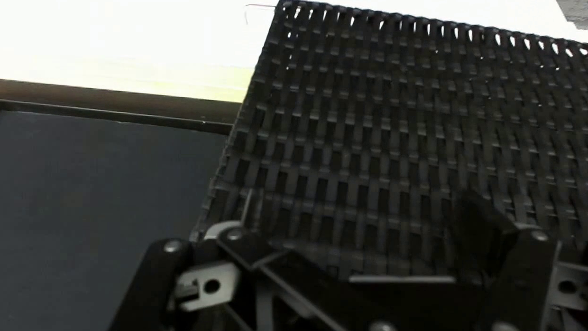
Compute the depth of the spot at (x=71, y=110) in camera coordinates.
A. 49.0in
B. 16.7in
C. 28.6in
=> B.
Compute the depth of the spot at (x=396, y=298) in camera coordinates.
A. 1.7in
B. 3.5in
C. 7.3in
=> B.
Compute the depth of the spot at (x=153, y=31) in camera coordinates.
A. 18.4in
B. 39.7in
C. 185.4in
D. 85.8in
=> A.
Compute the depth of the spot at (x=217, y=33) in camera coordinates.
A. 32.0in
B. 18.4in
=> B.
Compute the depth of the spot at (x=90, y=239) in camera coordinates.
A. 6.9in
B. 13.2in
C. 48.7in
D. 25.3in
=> B.
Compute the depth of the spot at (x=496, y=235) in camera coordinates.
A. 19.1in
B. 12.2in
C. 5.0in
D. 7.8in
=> C.
